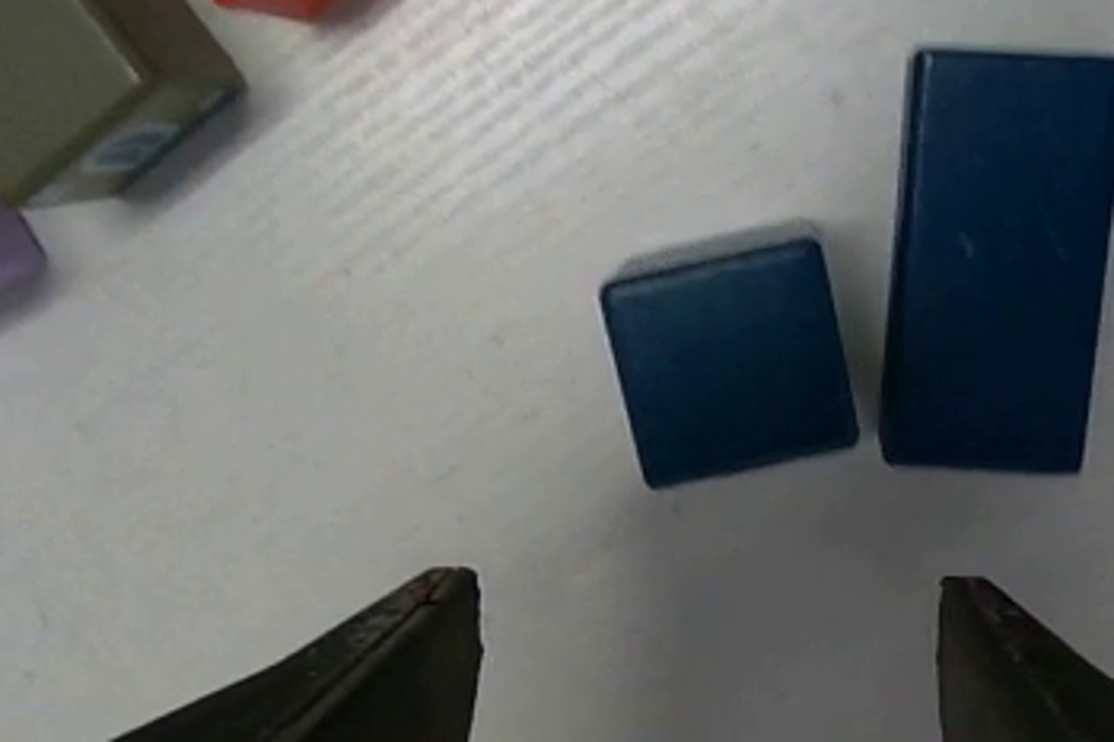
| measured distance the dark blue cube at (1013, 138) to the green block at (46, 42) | 5.0 inches |
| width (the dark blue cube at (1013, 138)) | 1.2 inches |
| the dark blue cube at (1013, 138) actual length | 2.3 inches |
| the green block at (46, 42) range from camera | 6.2 inches |
